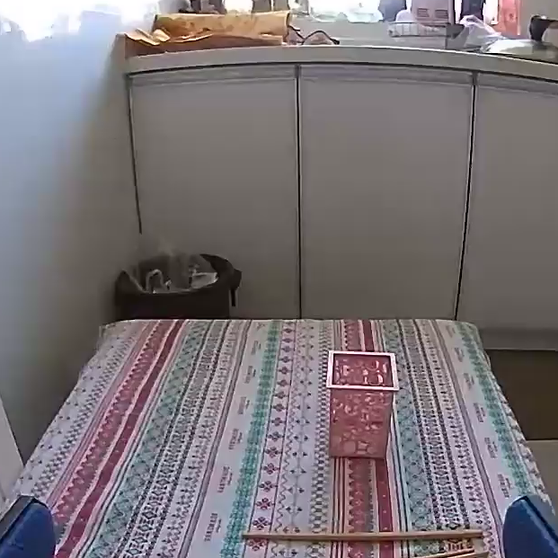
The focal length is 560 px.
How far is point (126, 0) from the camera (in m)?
1.080
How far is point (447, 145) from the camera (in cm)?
117.0
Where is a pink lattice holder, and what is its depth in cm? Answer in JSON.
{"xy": [364, 400], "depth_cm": 58.5}
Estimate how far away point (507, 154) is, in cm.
116.3
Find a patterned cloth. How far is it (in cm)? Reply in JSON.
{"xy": [190, 433], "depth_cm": 67.0}
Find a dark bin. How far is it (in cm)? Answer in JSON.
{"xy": [215, 299], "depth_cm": 115.7}
